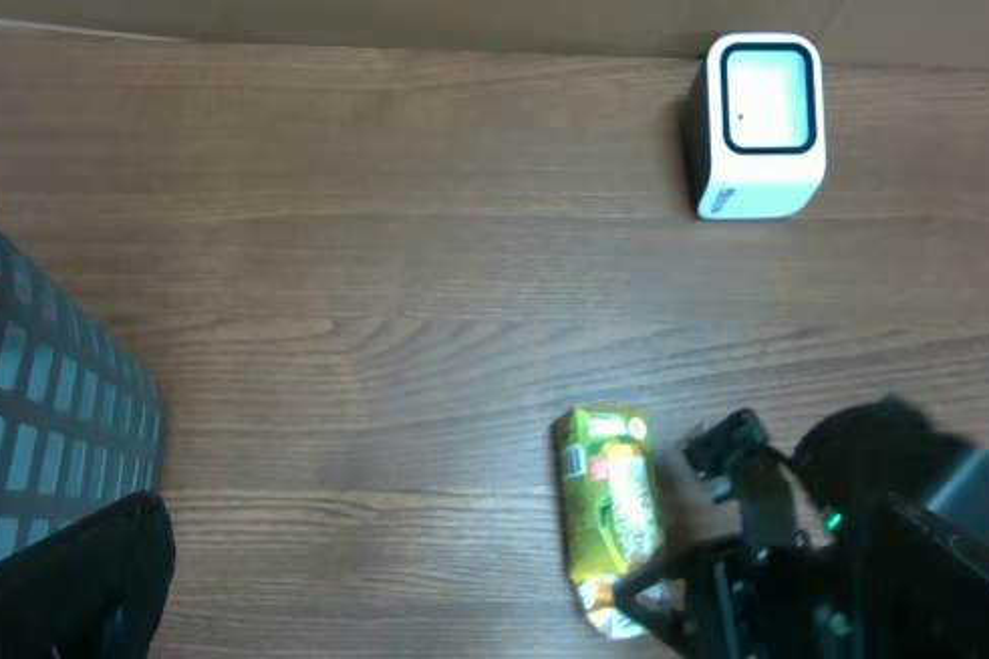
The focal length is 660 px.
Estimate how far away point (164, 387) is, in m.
0.462
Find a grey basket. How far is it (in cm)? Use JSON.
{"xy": [11, 424], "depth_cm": 25.9}
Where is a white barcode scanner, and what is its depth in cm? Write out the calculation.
Position in the image: (754, 107)
Opposite edges: (754, 33), (754, 218)
Size in pixels = 218 − 33 = 185 px
Actual size ≈ 14.0 cm
Depth = focal length × actual size ÷ size in pixels = 660 × 14.0 ÷ 185 = 49.9 cm
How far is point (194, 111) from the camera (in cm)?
54.3
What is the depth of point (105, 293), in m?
0.484
